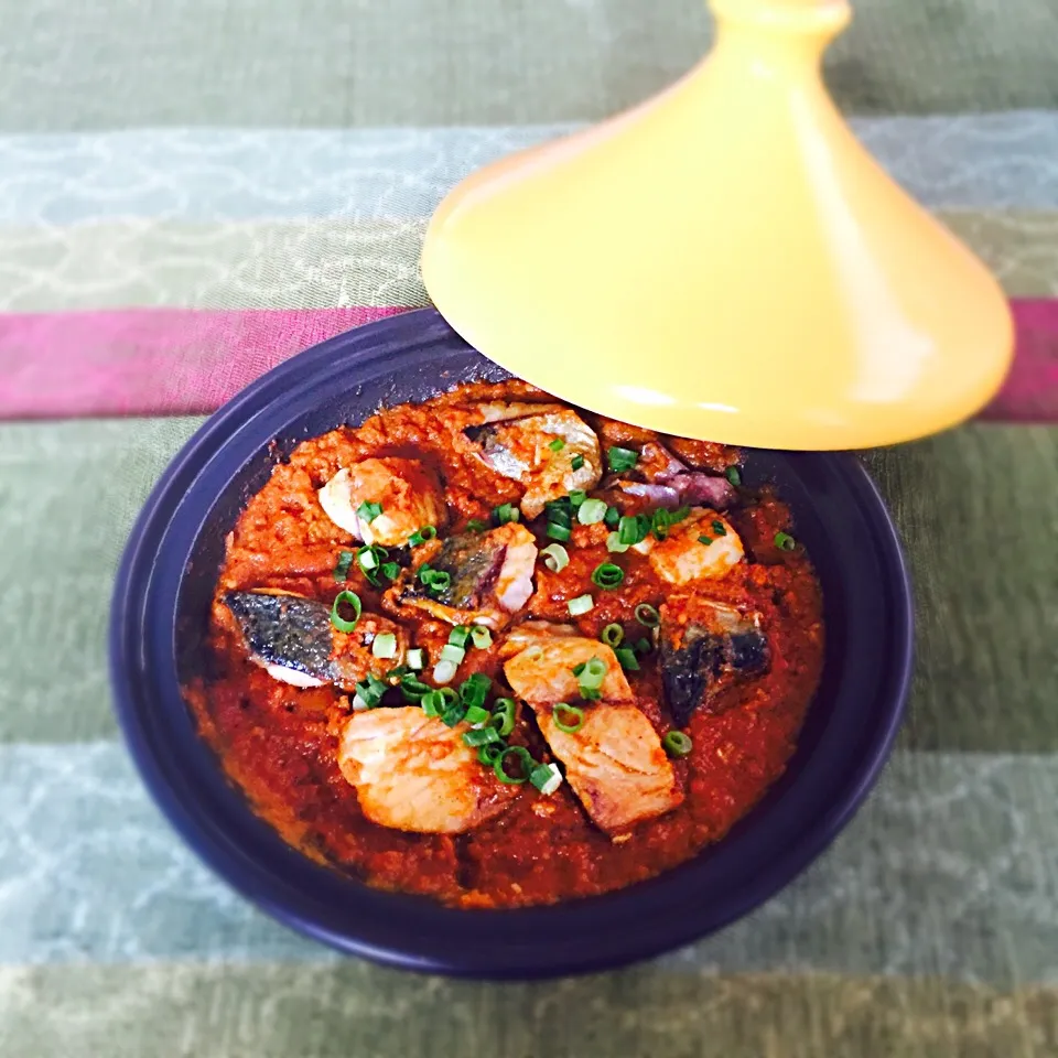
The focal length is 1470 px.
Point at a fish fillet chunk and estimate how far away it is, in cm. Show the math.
Pixel: (418, 774)
Opposite edges: (343, 734), (497, 813)
Size in the image = √((497 − 343)² + (813 − 734)²) = 173 px
Actual size ≈ 5.5 cm
Distance from the camera = focal length × actual size / size in the image = 1470 × 5.5 / 173 = 46.7 cm
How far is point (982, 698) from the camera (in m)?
0.487
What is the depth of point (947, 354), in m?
0.401
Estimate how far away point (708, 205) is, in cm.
38.9
